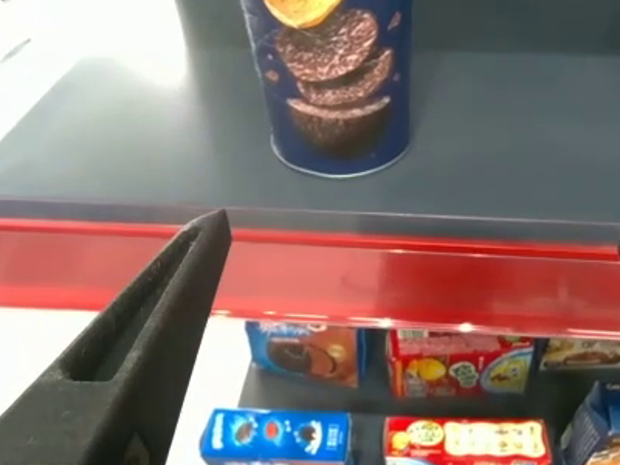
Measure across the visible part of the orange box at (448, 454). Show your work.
Physical span ≈ 15.3 cm
Endpoints: (384, 453), (551, 457)
Apparent span = sqrt((551 - 384)^2 + (457 - 453)^2) = 167 px
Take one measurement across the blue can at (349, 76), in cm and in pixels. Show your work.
Physical span ≈ 5.9 cm
Endpoints: (261, 76), (408, 76)
Apparent span = 408 - 261 = 147 px
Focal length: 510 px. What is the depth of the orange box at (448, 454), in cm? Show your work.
Depth = focal length * physical span / apparent span = 510 * 15.3 / 167 = 46.7 cm
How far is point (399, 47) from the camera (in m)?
0.191
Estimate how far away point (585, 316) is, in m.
0.211
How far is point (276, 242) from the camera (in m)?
0.210
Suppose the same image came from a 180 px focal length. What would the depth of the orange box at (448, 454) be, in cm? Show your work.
Depth = focal length * physical span / apparent span = 180 * 15.3 / 167 = 16.5 cm
